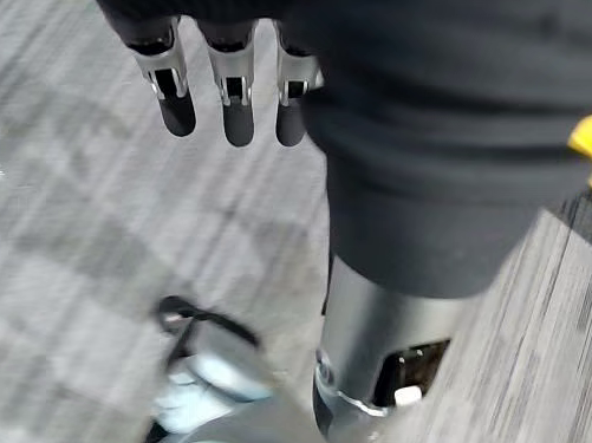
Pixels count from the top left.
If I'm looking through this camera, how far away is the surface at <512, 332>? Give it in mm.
about 824 mm
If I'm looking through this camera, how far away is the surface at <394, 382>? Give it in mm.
about 96 mm
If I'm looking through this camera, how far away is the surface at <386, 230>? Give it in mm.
about 67 mm
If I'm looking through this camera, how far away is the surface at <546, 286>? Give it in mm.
about 888 mm
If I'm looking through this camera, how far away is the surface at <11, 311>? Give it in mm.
about 517 mm
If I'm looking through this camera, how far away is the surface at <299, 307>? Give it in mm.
about 631 mm
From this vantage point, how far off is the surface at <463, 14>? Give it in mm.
about 46 mm
